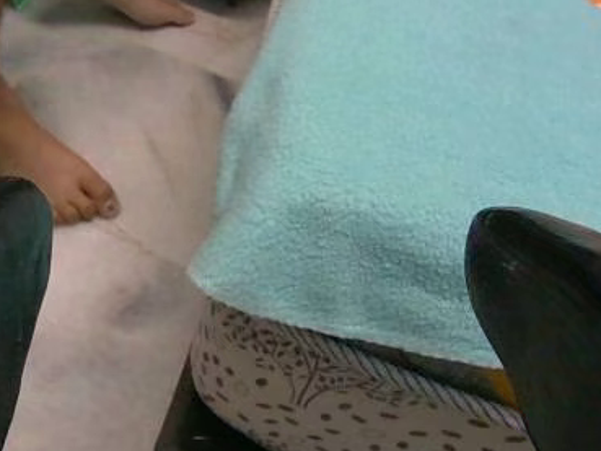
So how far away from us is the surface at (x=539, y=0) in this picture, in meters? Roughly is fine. About 0.37 m from the camera.
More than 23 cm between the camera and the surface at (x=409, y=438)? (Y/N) Y
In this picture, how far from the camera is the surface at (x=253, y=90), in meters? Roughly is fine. It's roughly 0.30 m from the lens.
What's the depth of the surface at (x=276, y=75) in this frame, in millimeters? Looks like 296 mm.
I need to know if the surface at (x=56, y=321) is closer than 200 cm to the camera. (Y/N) Y
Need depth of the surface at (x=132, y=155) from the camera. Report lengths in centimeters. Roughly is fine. 80 cm, roughly.
